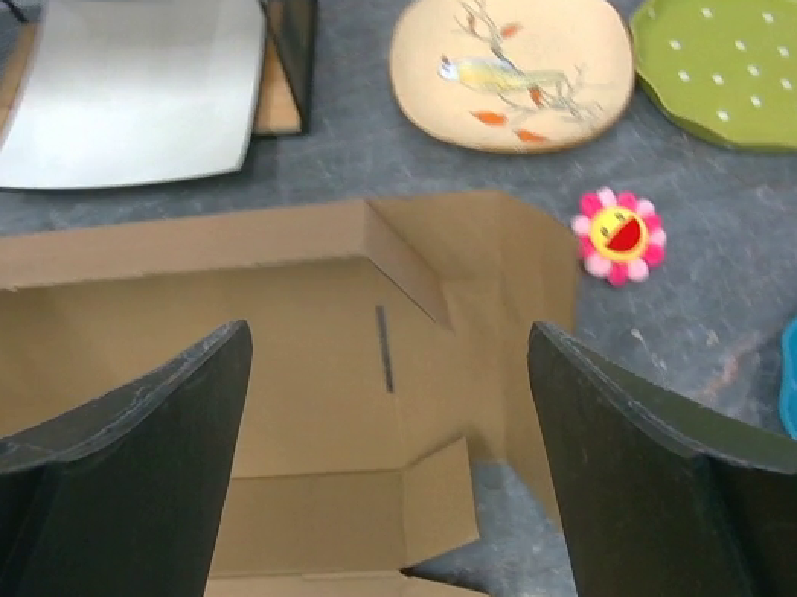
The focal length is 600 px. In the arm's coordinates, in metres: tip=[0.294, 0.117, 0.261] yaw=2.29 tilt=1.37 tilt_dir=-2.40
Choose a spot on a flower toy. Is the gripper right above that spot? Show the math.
Flower toy: pixel (617, 233)
Spot straight below the gripper: (434, 473)
Offset right in the picture ~ 0.131 m
Offset up in the picture ~ 0.154 m
Picture right, in the arm's axes = (cos(yaw), sin(yaw)) = (cos(2.29), sin(2.29)) = (-0.659, 0.752)
Picture up, in the arm's axes = (-sin(yaw), cos(yaw)) = (-0.752, -0.659)
Move = offset right * picture right + offset up * picture up = 0.131 * (-0.659, 0.752) + 0.154 * (-0.752, -0.659) = (-0.202, -0.003) m
Target = tip + move = (0.294, 0.117) + (-0.202, -0.003) = (0.092, 0.114) m
Length of the move = sqrt((-0.202)**2 + (-0.003)**2) = 0.202 m
Lined up (within 0.02 m)? 0.202 >= 0.02, so no
